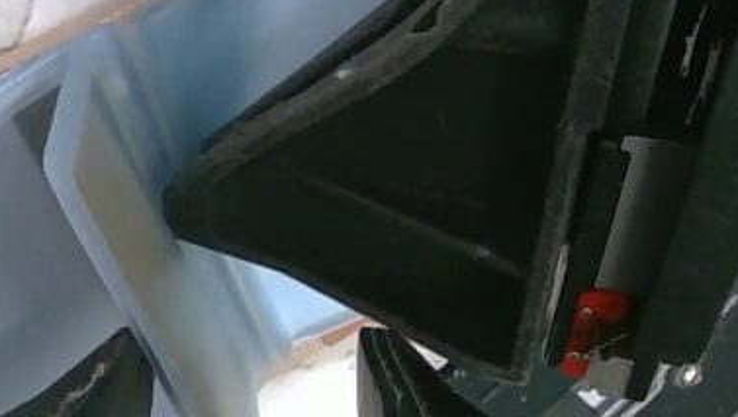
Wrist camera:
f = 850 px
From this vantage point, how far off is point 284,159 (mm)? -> About 158 mm.
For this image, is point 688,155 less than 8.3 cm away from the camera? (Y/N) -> N
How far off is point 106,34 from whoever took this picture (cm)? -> Roughly 16.9 cm.
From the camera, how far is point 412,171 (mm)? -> 149 mm, roughly.
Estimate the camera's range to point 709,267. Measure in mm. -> That's 123 mm.
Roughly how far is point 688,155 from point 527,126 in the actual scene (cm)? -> 2.5 cm or so.
